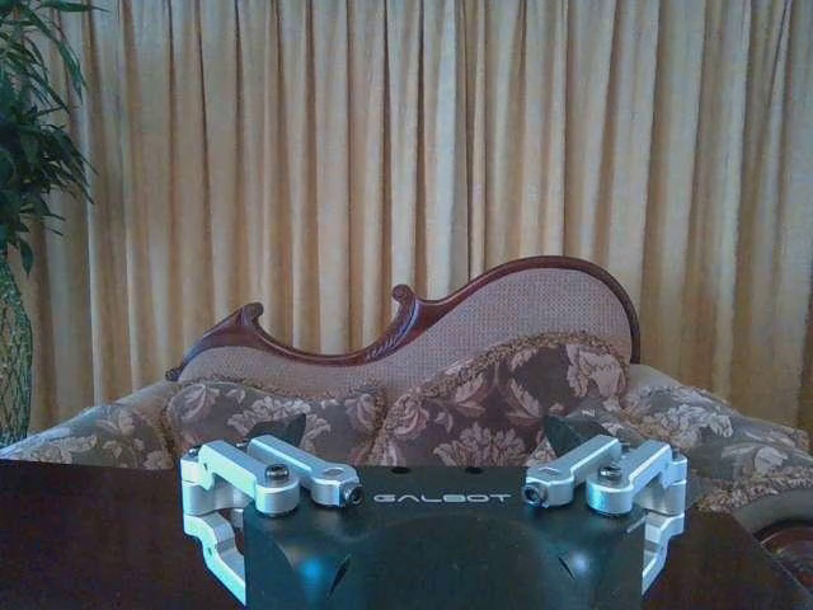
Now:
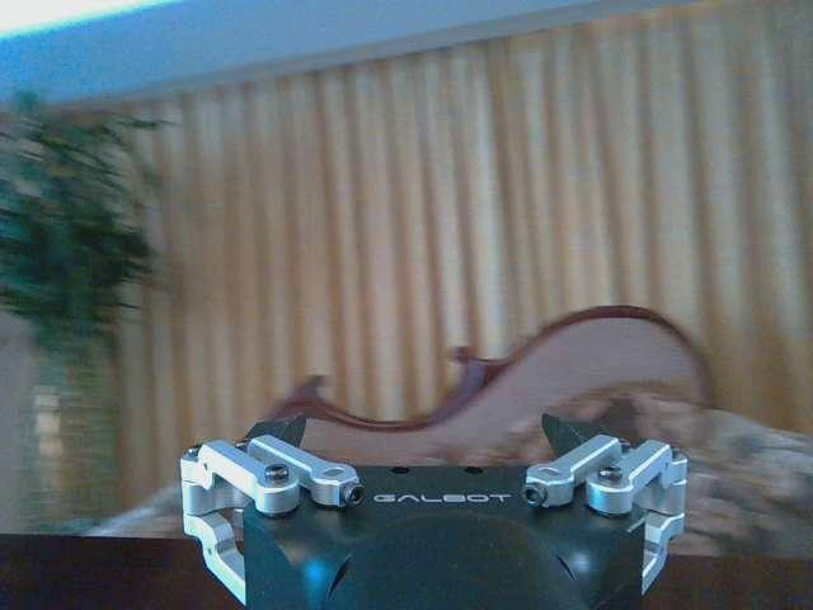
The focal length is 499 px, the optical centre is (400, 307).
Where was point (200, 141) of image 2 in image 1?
[136, 36]
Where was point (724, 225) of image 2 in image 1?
[675, 186]
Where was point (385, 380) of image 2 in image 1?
[327, 313]
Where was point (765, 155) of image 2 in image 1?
[723, 118]
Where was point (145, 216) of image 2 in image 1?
[71, 116]
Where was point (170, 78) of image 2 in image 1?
out of view
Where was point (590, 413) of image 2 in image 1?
[521, 360]
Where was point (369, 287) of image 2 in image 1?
[316, 217]
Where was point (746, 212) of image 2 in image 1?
[697, 175]
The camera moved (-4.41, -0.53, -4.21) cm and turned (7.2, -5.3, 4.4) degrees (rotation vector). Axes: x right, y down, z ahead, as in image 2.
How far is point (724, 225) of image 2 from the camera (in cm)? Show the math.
Match in image 1: (675, 186)
Lens distortion: small
With the camera's turn undone = (675, 186) rotated by (-7.2, 5.3, -4.4) degrees = (722, 223)
Parallax in x = 722 - 724 = -2 px, too small to triangulate
Depth ≈ 213.0 cm
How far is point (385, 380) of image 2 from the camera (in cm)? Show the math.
Match in image 1: (327, 313)
Lens distortion: small
With the camera's turn undone = (327, 313) rotated by (-7.2, 5.3, -4.4) degrees = (376, 380)
Parallax in x = 376 - 385 = -9 px, too small to triangulate
Depth ≈ 241.2 cm
